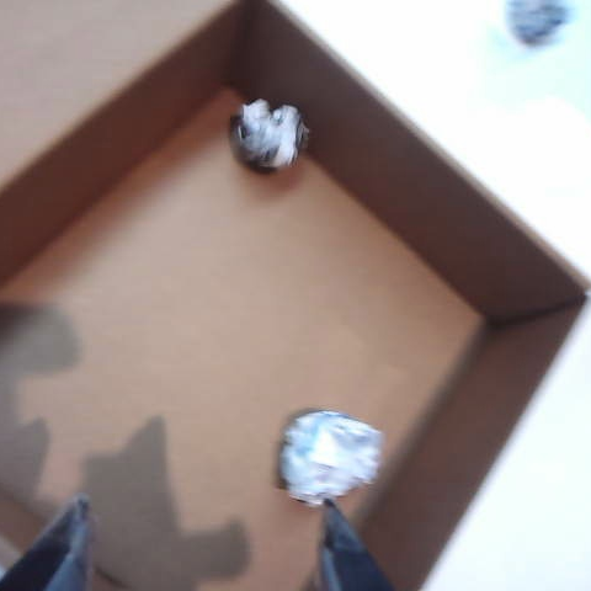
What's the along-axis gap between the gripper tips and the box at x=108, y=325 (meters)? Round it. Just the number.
0.14
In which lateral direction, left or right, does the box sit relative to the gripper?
left
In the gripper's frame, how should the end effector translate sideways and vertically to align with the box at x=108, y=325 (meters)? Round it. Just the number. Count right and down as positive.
-0.06, 0.05
